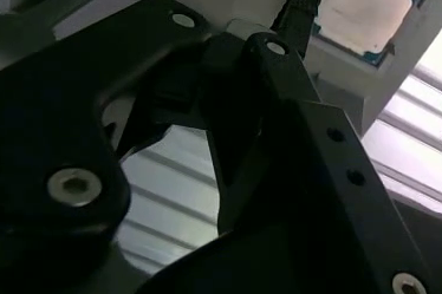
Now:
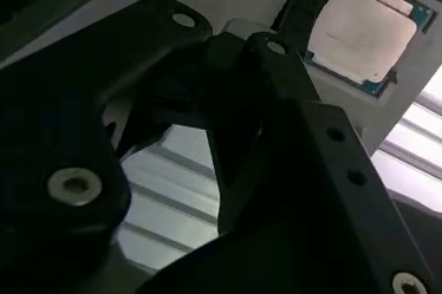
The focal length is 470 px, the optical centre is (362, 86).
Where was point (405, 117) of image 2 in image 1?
[402, 88]
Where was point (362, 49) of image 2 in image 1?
[363, 22]
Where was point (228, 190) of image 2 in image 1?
on the gripper
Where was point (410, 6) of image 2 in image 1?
out of view
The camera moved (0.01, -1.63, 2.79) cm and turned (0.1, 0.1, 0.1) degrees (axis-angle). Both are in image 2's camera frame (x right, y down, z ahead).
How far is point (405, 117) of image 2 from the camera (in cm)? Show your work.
Match in image 1: (402, 88)
Lens distortion: small
With the camera's turn undone = (402, 88) rotated by (-0.1, -0.1, -0.1) degrees = (401, 89)
Disparity in y = 89 - 117 = -28 px
Pixels from centre = 89 - 86 = 3 px
Depth = (focal length * move down - pixels from centre * move ahead) / disparity = (470 * (-1.63) - 3 * 2.79) / (-28) = (-766.1 - 8.37) / (-28) = -774.47 / (-28) = 27.7 cm
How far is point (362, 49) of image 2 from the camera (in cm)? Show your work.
Match in image 1: (363, 22)
Lens distortion: small
With the camera's turn undone = (363, 22) rotated by (-0.1, -0.1, -0.1) degrees = (362, 23)
Disparity in y = 23 - 49 = -26 px
Pixels from centre = 23 - 86 = -63 px
Depth = (focal length * move down - pixels from centre * move ahead) / disparity = (470 * (-1.63) - (-63) * 2.79) / (-26) = (-766.1 - (-175.77)) / (-26) = -590.33 / (-26) = 22.7 cm
